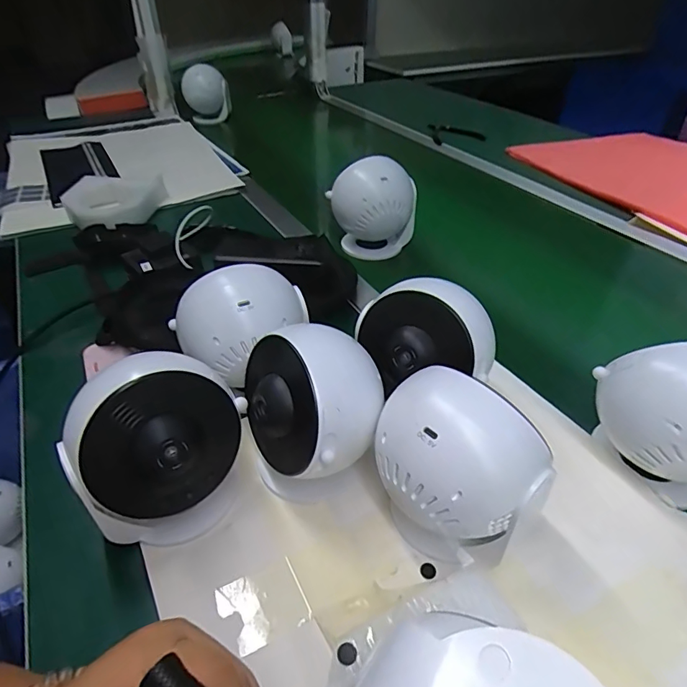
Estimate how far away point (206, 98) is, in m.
1.085
